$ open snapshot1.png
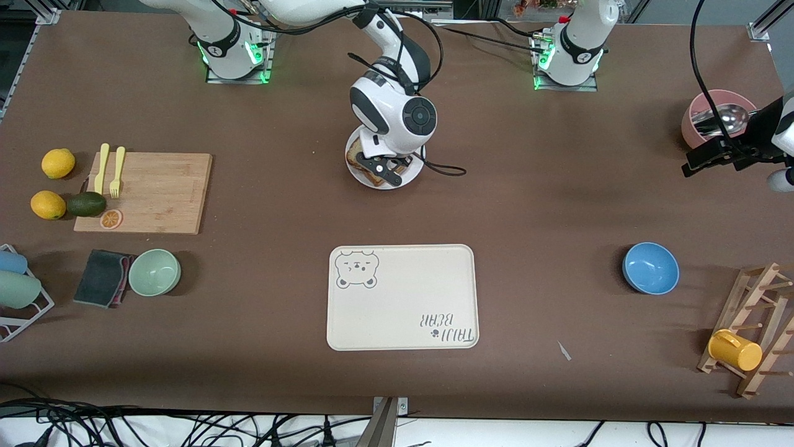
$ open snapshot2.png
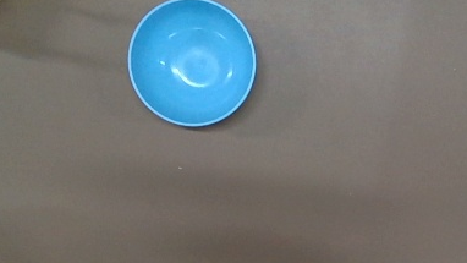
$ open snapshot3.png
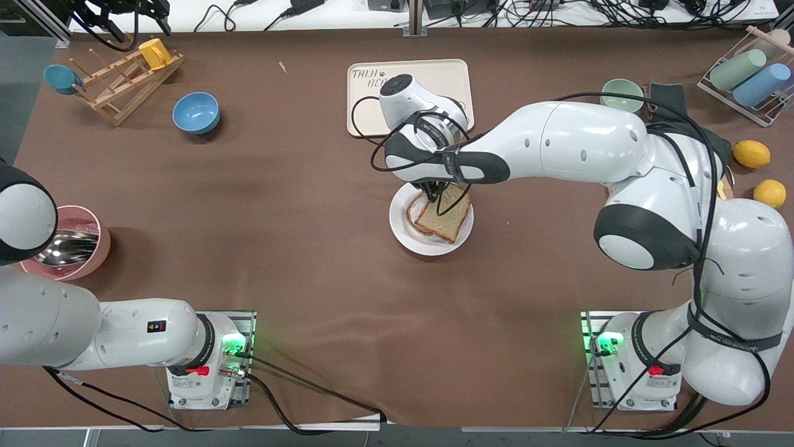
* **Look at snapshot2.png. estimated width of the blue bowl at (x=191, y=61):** 0.14 meters
